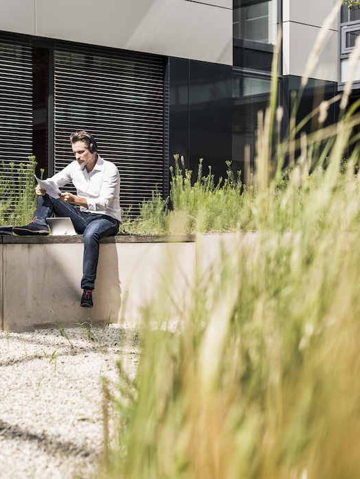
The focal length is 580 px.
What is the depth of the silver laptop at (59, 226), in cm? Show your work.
Edge pixels: (46, 219), (76, 234)
Actual size ≈ 31.3 cm
Apparent size = √((76 − 46)² + (234 − 219)²) = 34 px
Depth = focal length × actual size / apparent size = 580 × 31.3 / 34 = 533.9 cm
